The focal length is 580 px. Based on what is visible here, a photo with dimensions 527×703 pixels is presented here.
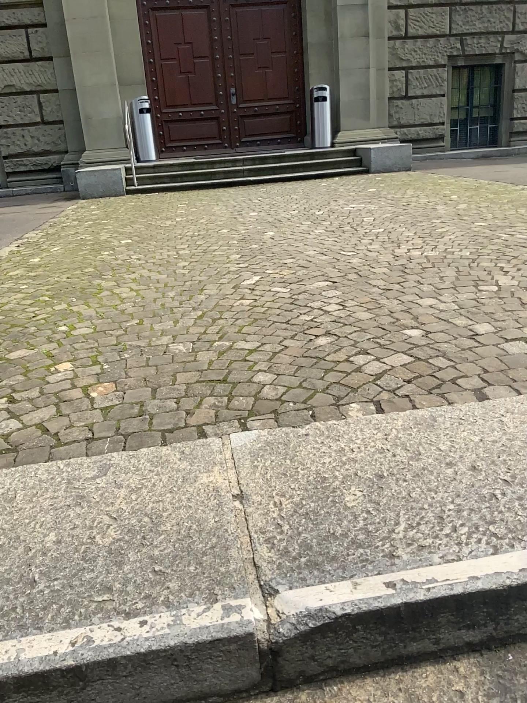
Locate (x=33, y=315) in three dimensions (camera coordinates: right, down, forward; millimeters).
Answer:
(-1134, -138, 2885)

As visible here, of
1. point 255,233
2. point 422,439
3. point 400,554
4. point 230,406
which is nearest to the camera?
point 400,554

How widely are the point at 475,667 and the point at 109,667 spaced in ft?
2.14

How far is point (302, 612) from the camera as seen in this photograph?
105 cm

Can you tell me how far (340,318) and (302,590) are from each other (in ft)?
5.06

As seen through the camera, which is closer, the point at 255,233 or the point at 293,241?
the point at 293,241

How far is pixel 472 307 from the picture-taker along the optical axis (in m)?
2.50

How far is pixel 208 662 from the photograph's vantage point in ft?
3.39

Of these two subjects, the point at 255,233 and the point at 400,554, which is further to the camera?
the point at 255,233

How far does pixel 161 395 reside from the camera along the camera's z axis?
1952mm

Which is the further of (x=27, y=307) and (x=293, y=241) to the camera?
(x=293, y=241)

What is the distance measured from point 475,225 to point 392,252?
3.08 feet

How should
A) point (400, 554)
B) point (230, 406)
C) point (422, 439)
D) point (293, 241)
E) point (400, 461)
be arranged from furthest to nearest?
point (293, 241) > point (230, 406) > point (422, 439) > point (400, 461) > point (400, 554)

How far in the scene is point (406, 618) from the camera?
3.53 ft

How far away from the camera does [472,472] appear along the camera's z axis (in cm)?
137

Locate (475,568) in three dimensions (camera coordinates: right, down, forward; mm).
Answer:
(400, 422, 1098)

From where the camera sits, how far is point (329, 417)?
1.71m

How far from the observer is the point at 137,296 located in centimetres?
312

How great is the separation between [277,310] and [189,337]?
1.52 ft

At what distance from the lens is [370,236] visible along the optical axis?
13.2ft

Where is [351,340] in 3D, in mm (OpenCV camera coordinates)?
(347, -13, 2273)

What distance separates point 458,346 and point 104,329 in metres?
1.52

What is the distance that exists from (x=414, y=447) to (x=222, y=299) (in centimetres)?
163
